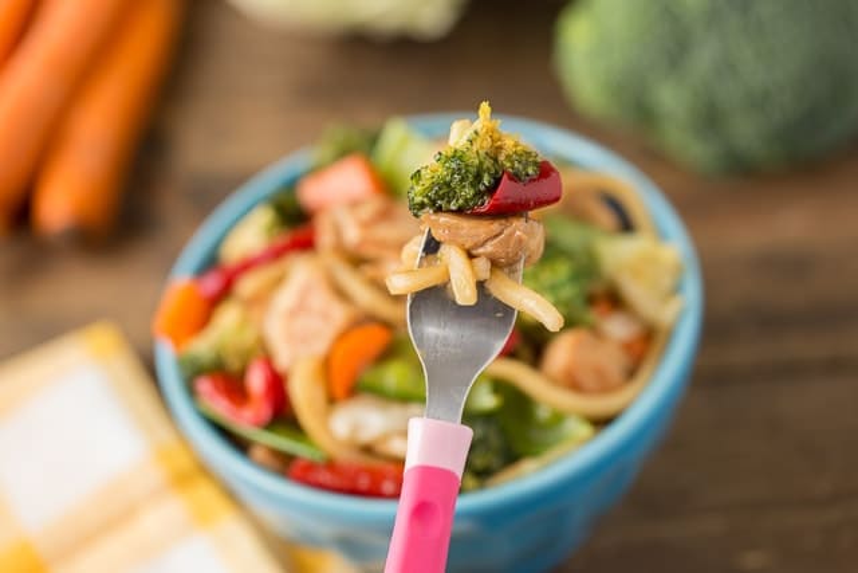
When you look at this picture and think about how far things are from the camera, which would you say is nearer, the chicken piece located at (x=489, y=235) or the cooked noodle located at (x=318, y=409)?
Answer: the chicken piece
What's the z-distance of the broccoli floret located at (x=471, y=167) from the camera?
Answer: 0.310 metres
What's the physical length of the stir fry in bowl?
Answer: 0.141 metres
